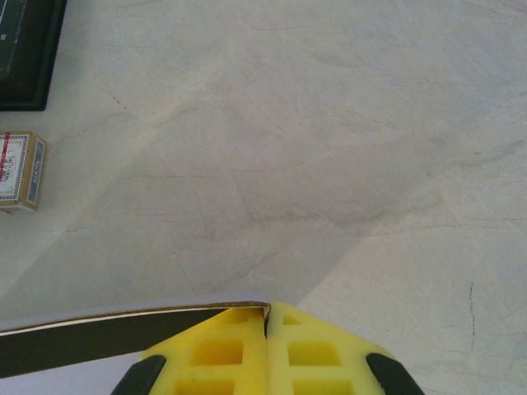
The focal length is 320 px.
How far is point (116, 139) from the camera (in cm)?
26.5
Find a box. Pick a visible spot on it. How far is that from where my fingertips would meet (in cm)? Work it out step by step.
Where the fingertips would meet: at (264, 320), depth ≈ 9.3 cm
Box: at (22, 150), depth ≈ 23.9 cm
Ahead = object depth − fingertip depth = 23.9 − 9.3 = 14.6 cm
Right of the fingertips ≈ -17.9 cm
Down from the fingertips ≈ -7.1 cm
Straight-line distance = √(ahead² + right² + down²) = √(14.6² + (-17.9)² + (-7.1)²) = 24.2 cm
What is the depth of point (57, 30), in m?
0.293
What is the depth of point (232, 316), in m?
0.081
